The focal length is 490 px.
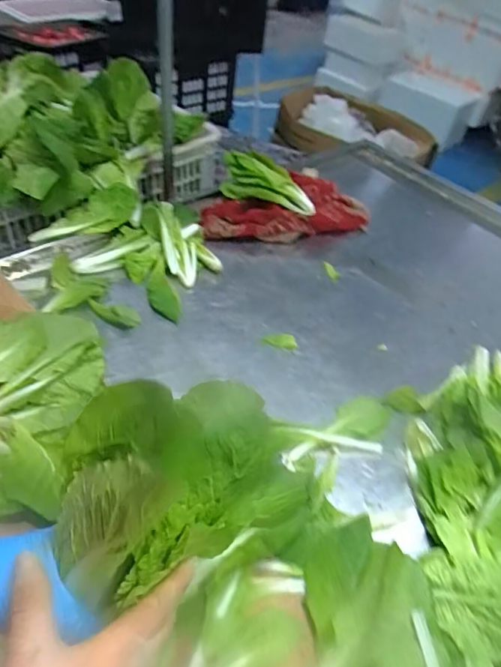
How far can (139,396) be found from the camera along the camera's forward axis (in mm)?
286

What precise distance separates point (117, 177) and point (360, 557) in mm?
660

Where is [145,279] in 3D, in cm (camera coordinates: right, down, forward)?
(-15.7, -8.1, 72.1)

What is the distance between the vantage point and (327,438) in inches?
21.68

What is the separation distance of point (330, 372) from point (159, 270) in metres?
0.29

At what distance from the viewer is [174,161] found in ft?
2.97

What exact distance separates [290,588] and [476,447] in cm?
23.6

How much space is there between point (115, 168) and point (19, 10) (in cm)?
155.7

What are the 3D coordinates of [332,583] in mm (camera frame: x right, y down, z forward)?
(73, 221, 429)

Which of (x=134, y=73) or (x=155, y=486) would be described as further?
(x=134, y=73)

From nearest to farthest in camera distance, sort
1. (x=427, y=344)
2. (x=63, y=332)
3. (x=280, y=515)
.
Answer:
(x=280, y=515) → (x=63, y=332) → (x=427, y=344)

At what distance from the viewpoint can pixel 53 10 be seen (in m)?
1.75

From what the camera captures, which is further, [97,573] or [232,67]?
[232,67]

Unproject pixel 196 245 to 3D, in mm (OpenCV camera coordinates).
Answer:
(-83, -135, 743)

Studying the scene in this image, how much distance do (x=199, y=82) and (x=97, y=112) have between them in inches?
49.32

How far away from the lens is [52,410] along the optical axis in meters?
0.54

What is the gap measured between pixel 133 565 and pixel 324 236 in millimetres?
666

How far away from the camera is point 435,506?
0.49 m

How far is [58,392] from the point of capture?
0.55 metres

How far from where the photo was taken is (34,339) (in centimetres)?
57.6

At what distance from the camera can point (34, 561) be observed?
27.8 cm

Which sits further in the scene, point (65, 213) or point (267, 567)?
point (65, 213)

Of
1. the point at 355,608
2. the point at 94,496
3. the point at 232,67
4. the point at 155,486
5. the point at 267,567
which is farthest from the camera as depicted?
the point at 232,67
